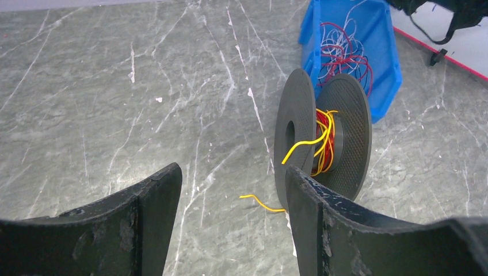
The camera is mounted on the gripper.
What distance is the grey perforated spool near <295, 120> from the camera at? Reply in plain English.
I'd say 32.0 cm.

Give me the side offset to the grey perforated spool near <295, 120>, measured from the fingertips. Reply in plain English.
Something like 7.2 cm to the right.

